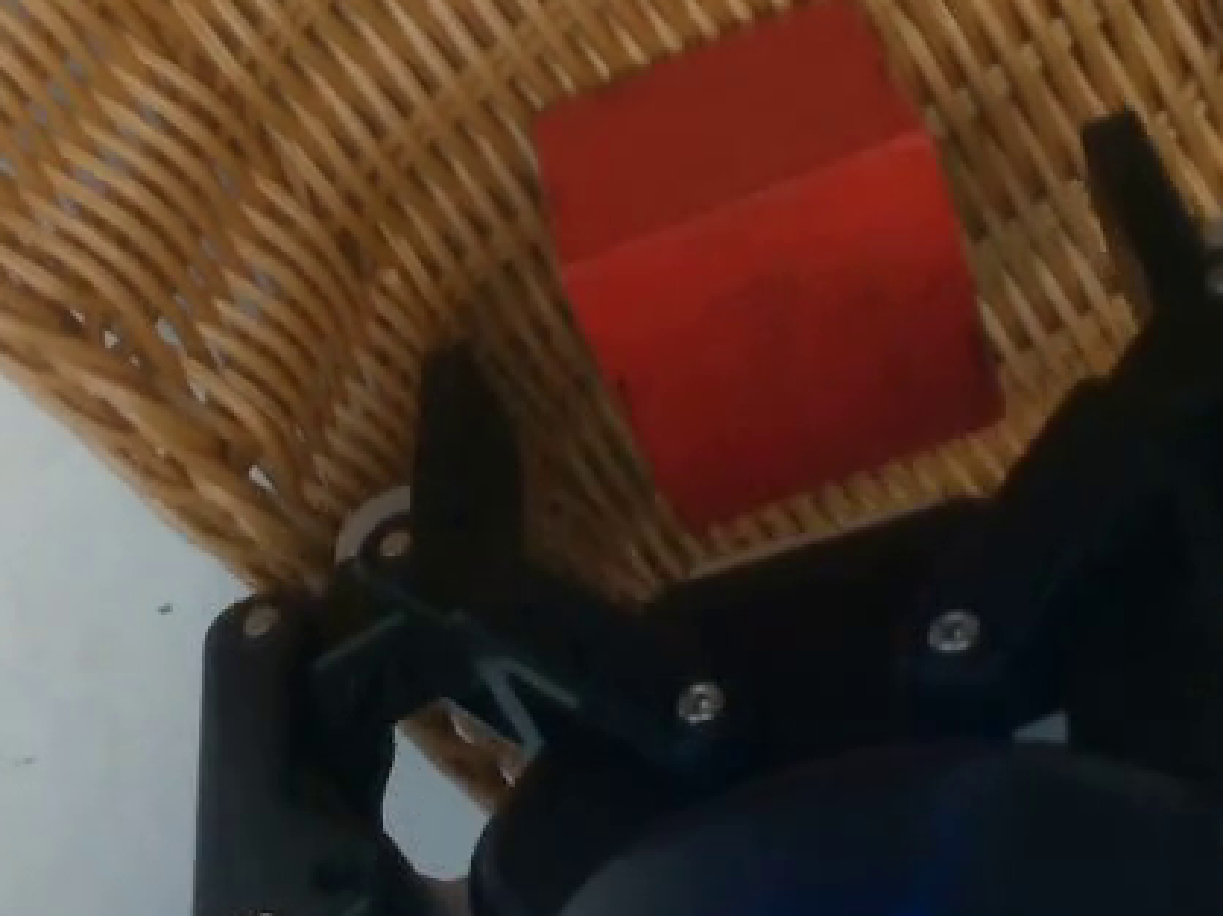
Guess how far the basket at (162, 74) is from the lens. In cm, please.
26.0 centimeters
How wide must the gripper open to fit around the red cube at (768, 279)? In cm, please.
5.0 centimeters
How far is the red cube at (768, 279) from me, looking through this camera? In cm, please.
23.3 centimeters
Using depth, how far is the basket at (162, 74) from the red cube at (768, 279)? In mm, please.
95 millimeters
